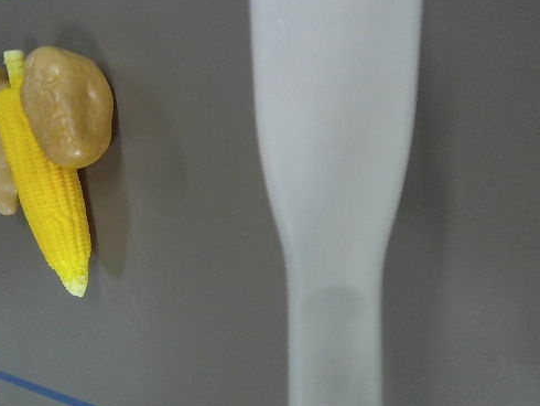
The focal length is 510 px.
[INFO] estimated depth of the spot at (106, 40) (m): 0.40
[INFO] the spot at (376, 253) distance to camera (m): 0.14
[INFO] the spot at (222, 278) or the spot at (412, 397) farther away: spot at (222, 278)
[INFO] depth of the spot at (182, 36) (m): 0.37
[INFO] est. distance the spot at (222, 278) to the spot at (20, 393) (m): 0.32
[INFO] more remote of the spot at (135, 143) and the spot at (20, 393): spot at (20, 393)
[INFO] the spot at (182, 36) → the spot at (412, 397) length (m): 0.30
